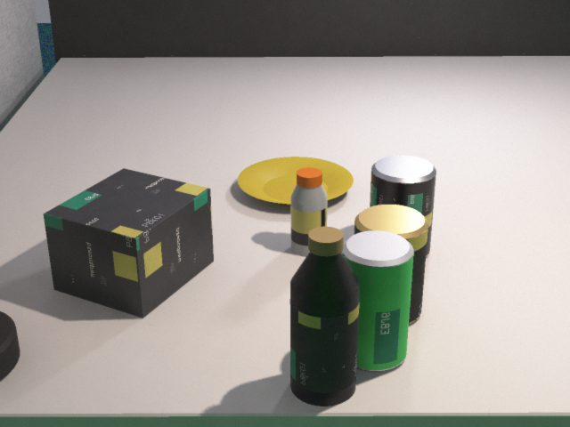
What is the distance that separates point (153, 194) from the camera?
96.6cm

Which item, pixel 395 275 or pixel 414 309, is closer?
pixel 395 275

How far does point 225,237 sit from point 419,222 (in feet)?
0.97

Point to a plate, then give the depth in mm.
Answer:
(281, 178), 1227 mm

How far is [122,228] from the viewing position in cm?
89.3

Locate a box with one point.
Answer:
[130, 240]

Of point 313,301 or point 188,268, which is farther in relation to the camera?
point 188,268

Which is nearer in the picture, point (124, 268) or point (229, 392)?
point (229, 392)

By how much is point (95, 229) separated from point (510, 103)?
88.3cm

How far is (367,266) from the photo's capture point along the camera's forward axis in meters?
0.78

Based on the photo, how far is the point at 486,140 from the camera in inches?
53.77

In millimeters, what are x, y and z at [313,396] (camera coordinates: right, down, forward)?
(25, 164, 782)

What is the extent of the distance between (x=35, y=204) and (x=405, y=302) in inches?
22.86

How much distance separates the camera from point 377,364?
822 millimetres

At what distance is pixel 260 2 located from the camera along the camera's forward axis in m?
1.73

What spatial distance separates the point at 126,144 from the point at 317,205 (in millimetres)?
463

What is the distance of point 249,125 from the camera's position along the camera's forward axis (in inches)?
56.18

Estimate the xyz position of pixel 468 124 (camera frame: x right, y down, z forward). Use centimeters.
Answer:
(30.1, -14.7, 143.0)

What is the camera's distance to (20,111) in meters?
1.49
